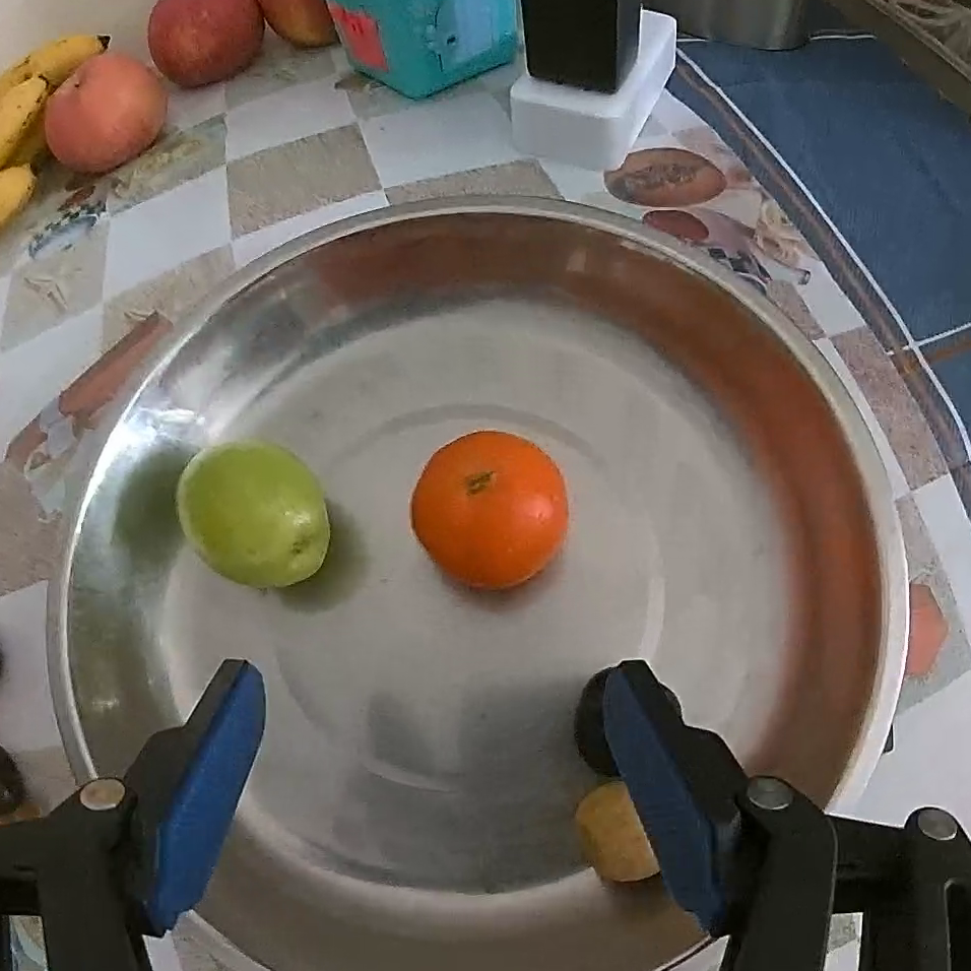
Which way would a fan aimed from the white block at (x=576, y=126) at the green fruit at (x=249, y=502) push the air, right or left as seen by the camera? left
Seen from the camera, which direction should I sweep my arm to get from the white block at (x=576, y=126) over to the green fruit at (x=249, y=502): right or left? left
